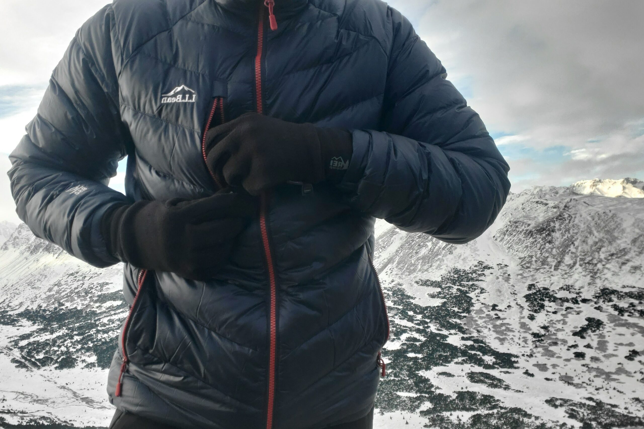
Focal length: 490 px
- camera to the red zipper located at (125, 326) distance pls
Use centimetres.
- The camera is 80.5 cm from the red zipper located at (125, 326).
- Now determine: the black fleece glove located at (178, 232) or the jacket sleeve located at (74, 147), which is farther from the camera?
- The jacket sleeve.
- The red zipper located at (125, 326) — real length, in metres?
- Around 0.216 m long.
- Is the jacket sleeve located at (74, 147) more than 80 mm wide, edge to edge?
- Yep
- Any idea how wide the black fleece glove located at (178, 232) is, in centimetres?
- That'd be about 12.2 cm.
